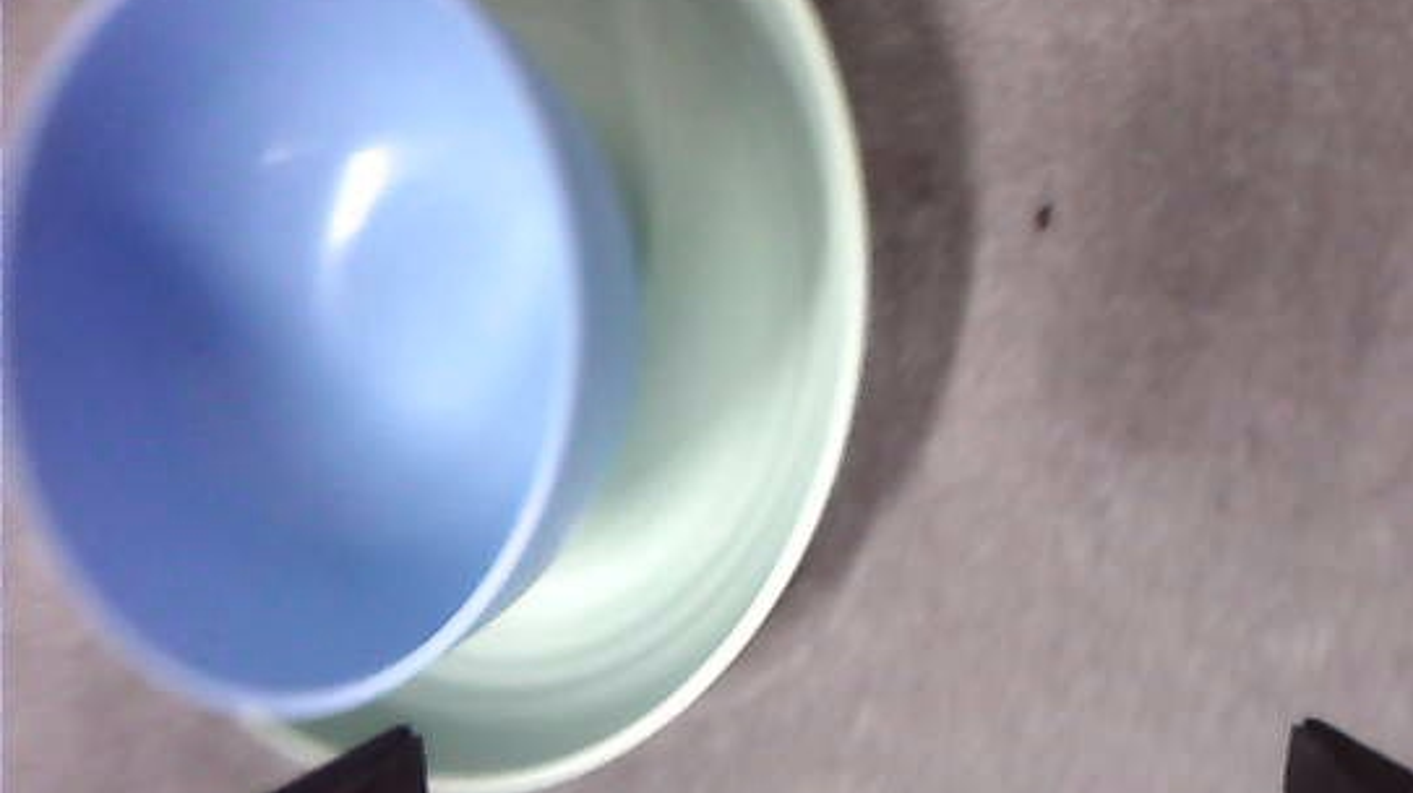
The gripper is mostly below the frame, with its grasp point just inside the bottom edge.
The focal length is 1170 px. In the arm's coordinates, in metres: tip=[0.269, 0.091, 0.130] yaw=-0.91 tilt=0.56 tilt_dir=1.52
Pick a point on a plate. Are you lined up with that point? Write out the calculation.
Plate: at (757, 249)
Spot straight below the gripper: (1090, 638)
Offset right in the image ≈ -0.066 m
Offset up in the image ≈ 0.074 m
Image right, in the arm's axes = (cos(yaw), sin(yaw)) = (cos(-0.91), sin(-0.91)) = (0.614, -0.790)
Image up, in the arm's axes = (-sin(yaw), cos(yaw)) = (0.790, 0.614)
Move = offset right × image right + offset up × image up = -0.066 × (0.614, -0.790) + 0.074 × (0.790, 0.614) = (0.018, 0.098) m
Target = tip + move = (0.269, 0.091) + (0.018, 0.098) = (0.287, 0.189) m
Length of the move = √(0.018² + 0.098²) = 0.100 m
Lined up (within 0.02 m)? 0.100 ≥ 0.02, so no
